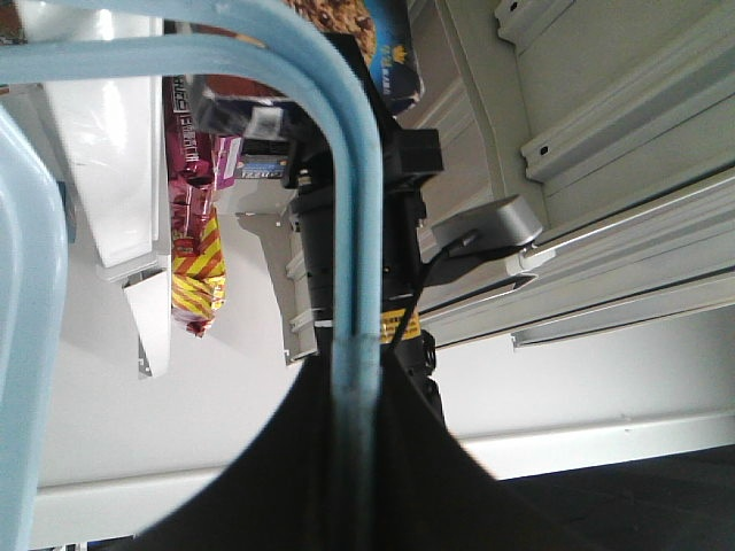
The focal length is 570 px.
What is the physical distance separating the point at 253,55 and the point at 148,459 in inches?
51.40

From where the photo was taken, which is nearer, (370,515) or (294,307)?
(370,515)

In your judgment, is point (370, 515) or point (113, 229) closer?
point (370, 515)

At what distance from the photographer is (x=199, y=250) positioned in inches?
24.01

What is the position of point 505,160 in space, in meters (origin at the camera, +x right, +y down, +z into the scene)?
(0.118, -0.071, 0.443)

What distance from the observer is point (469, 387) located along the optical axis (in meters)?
1.50

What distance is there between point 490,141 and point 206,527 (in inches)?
16.70

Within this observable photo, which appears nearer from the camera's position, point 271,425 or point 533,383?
point 271,425

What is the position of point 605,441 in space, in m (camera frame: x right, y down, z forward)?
(0.720, 0.546, 1.641)

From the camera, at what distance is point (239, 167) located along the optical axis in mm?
714

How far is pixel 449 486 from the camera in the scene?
66mm

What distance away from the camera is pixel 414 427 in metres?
0.08

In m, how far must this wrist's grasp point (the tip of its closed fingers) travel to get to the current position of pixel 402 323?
0.23

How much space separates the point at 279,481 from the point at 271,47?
65mm

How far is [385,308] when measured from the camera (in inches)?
13.62

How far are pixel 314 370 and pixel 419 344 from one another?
0.31 m

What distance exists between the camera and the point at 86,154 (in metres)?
0.21

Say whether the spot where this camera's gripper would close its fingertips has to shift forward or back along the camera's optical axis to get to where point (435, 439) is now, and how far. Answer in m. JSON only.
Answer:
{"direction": "back", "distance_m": 0.043}

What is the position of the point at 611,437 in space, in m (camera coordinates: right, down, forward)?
(0.740, 0.539, 1.650)

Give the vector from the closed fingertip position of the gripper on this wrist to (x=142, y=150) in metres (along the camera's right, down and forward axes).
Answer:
(-0.083, -0.069, 0.101)

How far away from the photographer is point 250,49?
9.2 centimetres

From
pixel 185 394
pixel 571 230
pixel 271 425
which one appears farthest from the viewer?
pixel 185 394

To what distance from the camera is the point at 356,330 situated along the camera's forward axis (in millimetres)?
98

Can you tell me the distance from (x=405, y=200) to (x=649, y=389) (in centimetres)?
169.8

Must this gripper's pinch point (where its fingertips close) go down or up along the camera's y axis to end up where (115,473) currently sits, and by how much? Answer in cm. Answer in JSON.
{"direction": "down", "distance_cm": 43.7}

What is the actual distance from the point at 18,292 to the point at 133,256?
0.430 feet

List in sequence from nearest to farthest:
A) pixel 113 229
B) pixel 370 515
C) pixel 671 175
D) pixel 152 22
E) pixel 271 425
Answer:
pixel 370 515, pixel 271 425, pixel 152 22, pixel 113 229, pixel 671 175
